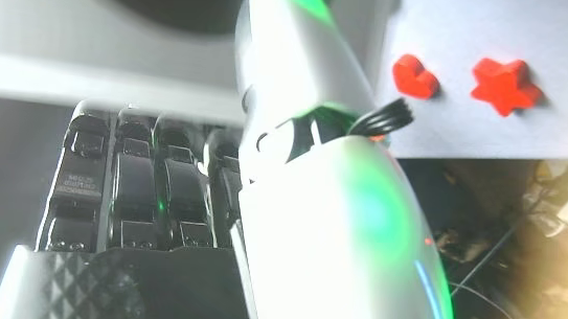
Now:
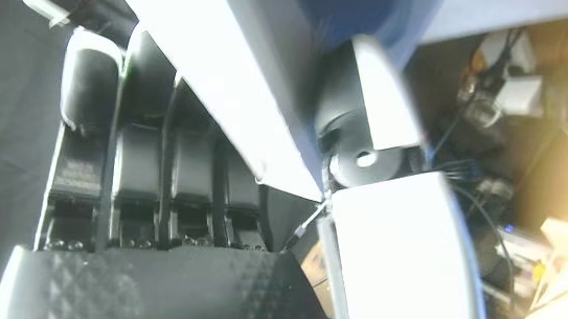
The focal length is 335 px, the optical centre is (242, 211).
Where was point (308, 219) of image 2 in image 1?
hidden
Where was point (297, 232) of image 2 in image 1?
hidden
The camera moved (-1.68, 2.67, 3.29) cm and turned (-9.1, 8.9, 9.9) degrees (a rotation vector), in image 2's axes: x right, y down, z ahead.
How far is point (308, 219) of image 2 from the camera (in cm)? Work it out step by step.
In image 1: hidden, so can't triangulate
Estimated depth ≈ 59.4 cm
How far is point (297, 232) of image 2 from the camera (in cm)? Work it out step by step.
In image 1: hidden, so can't triangulate
Estimated depth ≈ 59.3 cm
